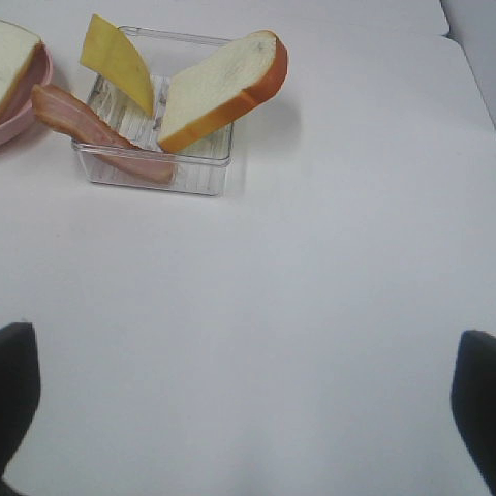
[request] To protect a centred gripper from the yellow cheese slice seen at column 110, row 54, on which side should a bumper pad go, left or right?
[reply] Left
[request] To drag the yellow cheese slice seen at column 110, row 54 away from the crust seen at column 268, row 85, should I pull it leftward in the picture?
[reply] Yes
